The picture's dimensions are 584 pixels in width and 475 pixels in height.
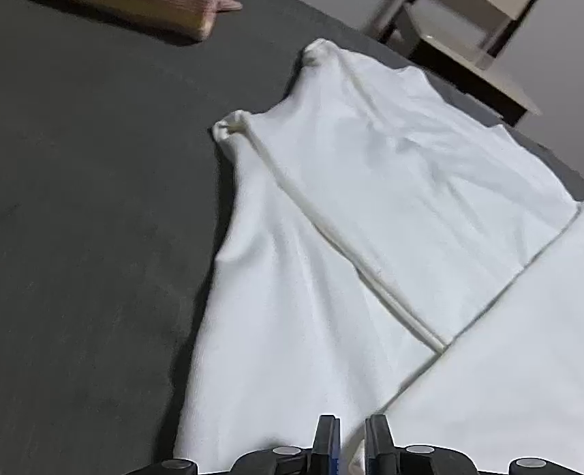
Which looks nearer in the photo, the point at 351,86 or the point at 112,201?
the point at 112,201

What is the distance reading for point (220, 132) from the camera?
287 mm

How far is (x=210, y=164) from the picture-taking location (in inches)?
10.40

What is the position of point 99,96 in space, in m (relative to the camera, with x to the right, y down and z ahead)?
(-0.106, -0.078, 0.259)

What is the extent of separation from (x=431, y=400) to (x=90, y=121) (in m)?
0.212

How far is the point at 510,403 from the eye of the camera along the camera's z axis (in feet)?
0.756

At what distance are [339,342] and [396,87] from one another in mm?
320

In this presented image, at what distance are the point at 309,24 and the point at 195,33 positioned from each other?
201mm

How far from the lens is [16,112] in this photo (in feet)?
0.723

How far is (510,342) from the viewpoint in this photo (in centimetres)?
26.5

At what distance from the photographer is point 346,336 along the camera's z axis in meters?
0.224

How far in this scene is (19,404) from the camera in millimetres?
134

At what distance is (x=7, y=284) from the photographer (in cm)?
16.0

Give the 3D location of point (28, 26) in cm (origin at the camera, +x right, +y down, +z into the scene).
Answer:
(-17.0, -13.8, 27.7)

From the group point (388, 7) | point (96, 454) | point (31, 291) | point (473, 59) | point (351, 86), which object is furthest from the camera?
point (388, 7)

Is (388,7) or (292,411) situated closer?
(292,411)

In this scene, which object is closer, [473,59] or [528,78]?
[473,59]

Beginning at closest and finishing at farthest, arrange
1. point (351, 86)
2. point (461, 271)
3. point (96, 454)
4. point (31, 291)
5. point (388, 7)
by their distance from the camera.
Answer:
point (96, 454) → point (31, 291) → point (461, 271) → point (351, 86) → point (388, 7)

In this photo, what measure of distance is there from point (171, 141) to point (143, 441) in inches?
6.34

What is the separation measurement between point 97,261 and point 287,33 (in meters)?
0.349

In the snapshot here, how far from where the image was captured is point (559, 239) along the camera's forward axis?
41.9 cm

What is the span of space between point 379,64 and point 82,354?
16.33 inches

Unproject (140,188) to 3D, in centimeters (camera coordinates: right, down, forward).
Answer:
(-6.9, -2.3, 22.6)
